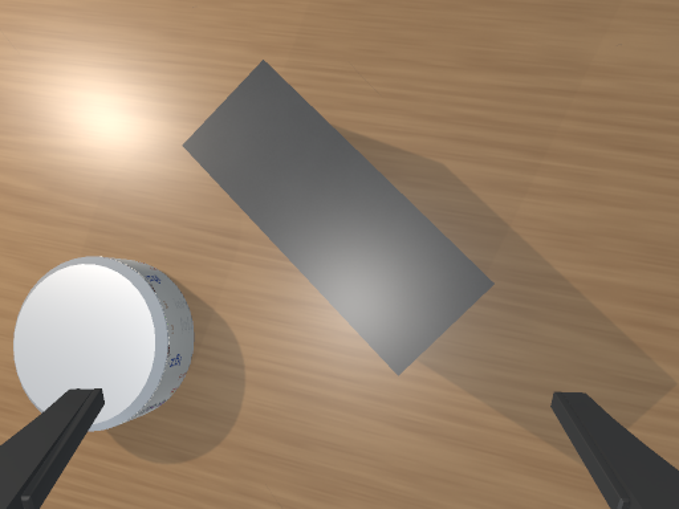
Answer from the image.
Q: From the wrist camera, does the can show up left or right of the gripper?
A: Left.
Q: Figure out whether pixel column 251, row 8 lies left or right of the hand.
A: Left.
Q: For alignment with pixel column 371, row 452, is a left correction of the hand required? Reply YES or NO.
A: NO.
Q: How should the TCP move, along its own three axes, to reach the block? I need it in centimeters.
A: 0.2 cm right, then 0.6 cm up, then 9.9 cm forward.
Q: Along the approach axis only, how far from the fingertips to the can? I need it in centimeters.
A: ~12.4 cm.
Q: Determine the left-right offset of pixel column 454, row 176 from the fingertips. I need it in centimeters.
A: 6.1 cm right.
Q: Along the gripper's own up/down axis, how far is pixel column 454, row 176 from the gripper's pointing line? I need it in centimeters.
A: 0.6 cm up.
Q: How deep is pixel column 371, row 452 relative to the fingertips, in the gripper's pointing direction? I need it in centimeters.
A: ~10.6 cm.
